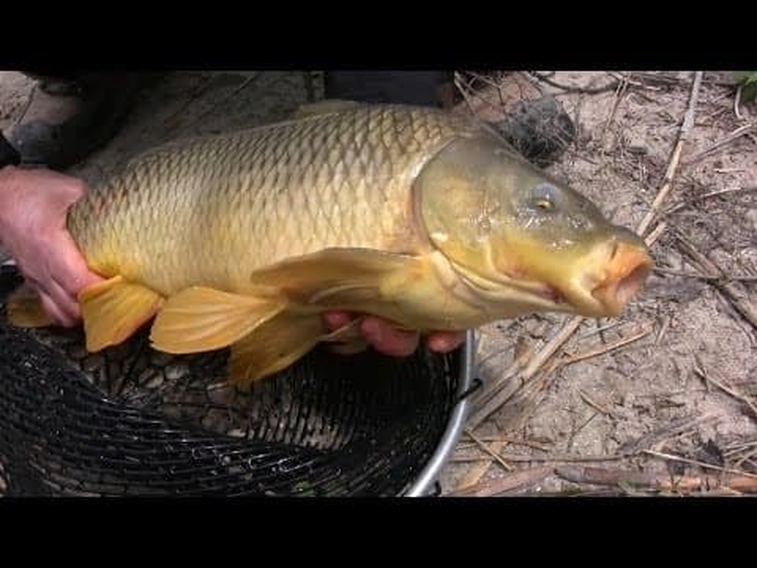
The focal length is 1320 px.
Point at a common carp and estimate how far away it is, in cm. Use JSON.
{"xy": [336, 239], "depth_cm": 96.8}
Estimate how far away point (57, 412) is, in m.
1.098
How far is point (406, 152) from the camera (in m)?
0.969
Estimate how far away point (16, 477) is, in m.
1.067
